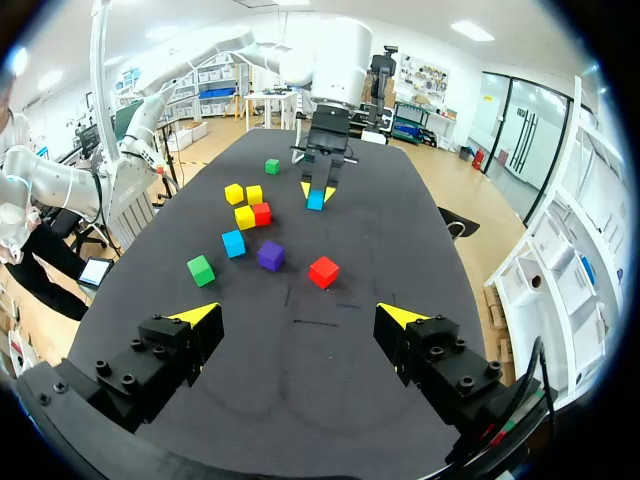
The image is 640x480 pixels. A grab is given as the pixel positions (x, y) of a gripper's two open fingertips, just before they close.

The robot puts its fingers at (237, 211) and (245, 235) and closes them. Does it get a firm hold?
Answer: Yes

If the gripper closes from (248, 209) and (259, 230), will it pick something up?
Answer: Yes

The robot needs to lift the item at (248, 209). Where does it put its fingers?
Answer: [[231, 218], [276, 217]]

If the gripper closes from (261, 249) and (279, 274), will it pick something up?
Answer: Yes

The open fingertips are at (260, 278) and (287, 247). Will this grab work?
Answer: Yes

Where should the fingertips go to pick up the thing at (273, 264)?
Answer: [[251, 252], [293, 269]]

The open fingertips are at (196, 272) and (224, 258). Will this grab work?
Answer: No

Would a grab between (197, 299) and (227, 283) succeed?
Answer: No

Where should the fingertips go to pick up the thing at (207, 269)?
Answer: [[189, 282], [217, 267]]

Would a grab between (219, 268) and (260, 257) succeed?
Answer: No

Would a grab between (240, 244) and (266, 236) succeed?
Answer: No

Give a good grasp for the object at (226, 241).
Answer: [[220, 252], [249, 243]]

